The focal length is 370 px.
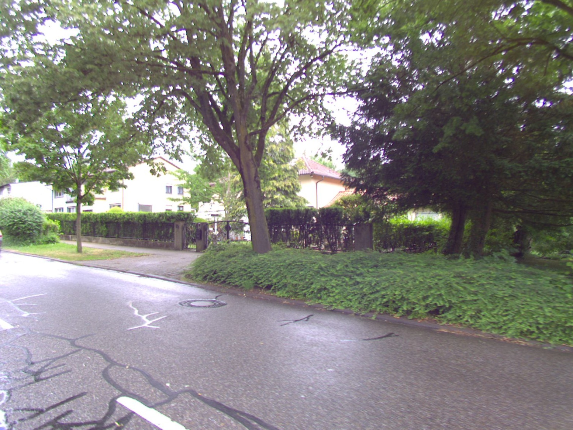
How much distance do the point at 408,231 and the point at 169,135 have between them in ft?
35.2

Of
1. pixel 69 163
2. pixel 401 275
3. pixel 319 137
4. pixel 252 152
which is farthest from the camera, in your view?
pixel 69 163

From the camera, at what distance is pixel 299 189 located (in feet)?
69.1

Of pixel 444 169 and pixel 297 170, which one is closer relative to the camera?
pixel 444 169

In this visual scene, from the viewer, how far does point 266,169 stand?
11.8 meters

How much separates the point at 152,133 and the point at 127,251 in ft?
24.4

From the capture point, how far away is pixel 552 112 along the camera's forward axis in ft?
32.5

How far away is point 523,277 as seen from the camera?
6.38m

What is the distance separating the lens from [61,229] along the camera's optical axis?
25.2m

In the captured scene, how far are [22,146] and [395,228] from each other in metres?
15.2

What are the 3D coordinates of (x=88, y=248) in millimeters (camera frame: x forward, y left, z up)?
(19648, 10994, -1811)

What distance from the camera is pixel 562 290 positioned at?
5.82m

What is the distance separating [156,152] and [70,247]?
389 inches

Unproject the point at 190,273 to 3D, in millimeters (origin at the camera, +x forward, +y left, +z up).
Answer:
(10100, 2696, -1593)

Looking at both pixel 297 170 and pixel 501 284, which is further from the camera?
pixel 297 170

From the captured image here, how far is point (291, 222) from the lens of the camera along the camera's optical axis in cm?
1402

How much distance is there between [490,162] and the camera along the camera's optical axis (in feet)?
32.0

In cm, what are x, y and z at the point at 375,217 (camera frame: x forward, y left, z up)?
(1371, -322, -10)

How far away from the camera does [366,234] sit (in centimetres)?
1205

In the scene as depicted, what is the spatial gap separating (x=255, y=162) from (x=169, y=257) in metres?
7.61

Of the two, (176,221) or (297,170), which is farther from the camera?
(297,170)

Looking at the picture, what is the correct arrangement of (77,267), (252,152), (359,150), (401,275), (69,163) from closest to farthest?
(401,275) → (252,152) → (359,150) → (77,267) → (69,163)

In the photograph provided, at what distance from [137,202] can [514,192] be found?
4175cm
